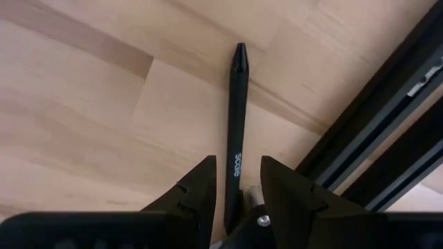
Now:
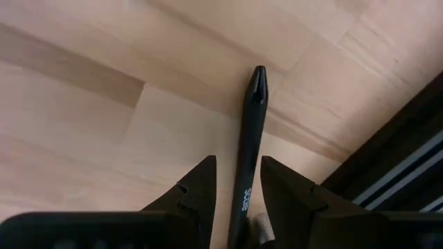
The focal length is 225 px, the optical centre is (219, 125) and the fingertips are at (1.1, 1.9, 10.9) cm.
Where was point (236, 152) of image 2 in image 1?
[227, 120]
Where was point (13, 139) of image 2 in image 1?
[54, 103]
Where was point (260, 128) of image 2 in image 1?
[244, 98]
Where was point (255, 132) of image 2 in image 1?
[239, 100]
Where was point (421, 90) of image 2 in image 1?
[380, 67]
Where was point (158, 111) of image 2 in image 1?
[163, 82]
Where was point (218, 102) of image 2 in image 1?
[210, 74]
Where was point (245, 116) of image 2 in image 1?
[232, 87]
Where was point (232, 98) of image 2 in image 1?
[220, 72]
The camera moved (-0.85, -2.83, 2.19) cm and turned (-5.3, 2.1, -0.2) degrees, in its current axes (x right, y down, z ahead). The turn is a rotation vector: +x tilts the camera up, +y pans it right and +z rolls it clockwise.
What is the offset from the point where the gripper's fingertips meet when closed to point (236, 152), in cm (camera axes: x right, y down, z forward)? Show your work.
Same point in image 1: (227, 120)
Lens distortion: small
Corrected for the turn = (227, 120) rotated by (5.3, -2.1, 0.2) degrees = (219, 99)
Parallax in y = 99 - 152 = -53 px
Pixels from centre = 99 - 125 = -26 px
Depth = (focal length * move down - pixels from centre * move ahead) / parallax = (225 * (-2.83) - (-26) * 2.19) / (-53) = (-636.75 - (-56.94)) / (-53) = -579.81 / (-53) = 10.9 cm
Right of the camera = (x - centre x) * depth / focal length = (236 - 219) * 10.9 / 225 = 0.8 cm
Down from the camera = (y - centre y) * depth / focal length = (152 - 125) * 10.9 / 225 = 1.3 cm
Offset = (right, down, depth) - fingertips = (0.8, 1.3, 10.9) - (1.1, 1.9, 10.9) = (-0.3, -0.6, 0.0) cm
Would the fingertips close on that exact spot? yes
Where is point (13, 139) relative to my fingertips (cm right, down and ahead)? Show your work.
Same point in image 1: (54, 103)
Lens distortion: small
Corrected for the turn = (54, 103) rotated by (5.3, -2.1, 0.2) degrees = (39, 80)
Parallax in y = 80 - 139 = -59 px
Pixels from centre = 80 - 125 = -45 px
Depth = (focal length * move down - pixels from centre * move ahead) / parallax = (225 * (-2.83) - (-45) * 2.19) / (-59) = (-636.75 - (-98.55)) / (-59) = -538.2 / (-59) = 9.1 cm
Right of the camera = (x - centre x) * depth / focal length = (13 - 219) * 9.1 / 225 = -8.3 cm
Down from the camera = (y - centre y) * depth / focal length = (139 - 125) * 9.1 / 225 = 0.6 cm
Offset = (right, down, depth) - fingertips = (-8.3, 0.6, 9.1) - (1.1, 1.9, 10.9) = (-9.4, -1.3, -1.8) cm
Would the fingertips close on that exact spot? no
